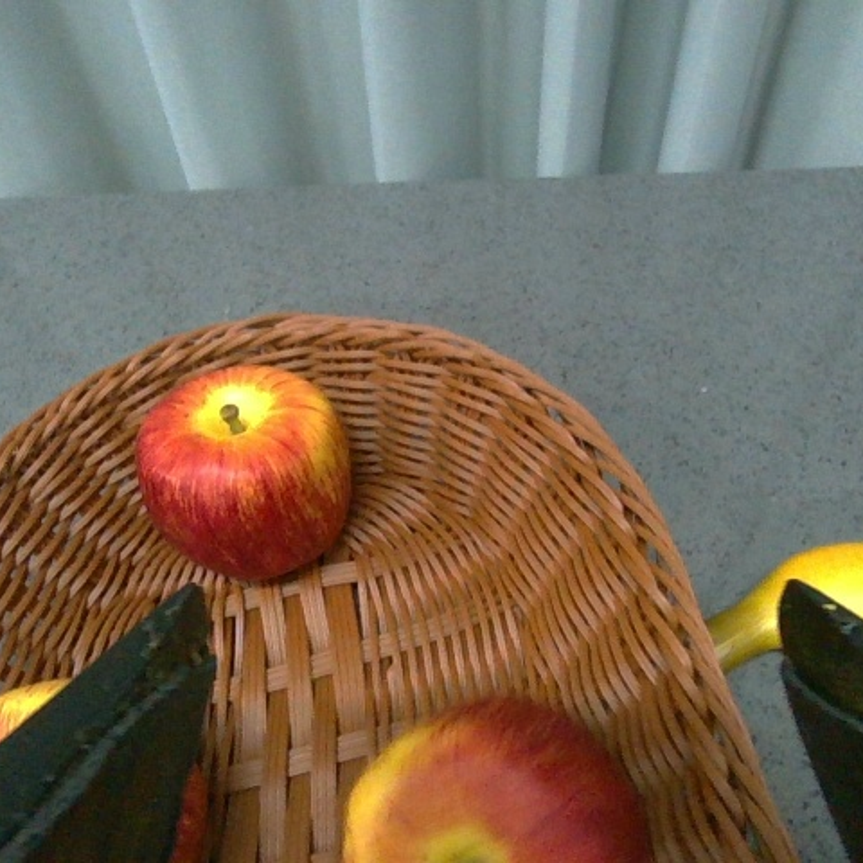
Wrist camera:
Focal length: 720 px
Input: A person stands in front of the camera, facing it. Which of their hands, right or left, is nearer to the plain red apple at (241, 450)?
Output: right
Input: Should a centred tool travel away from or towards the left side of the frame to grab the plain red apple?
Output: towards
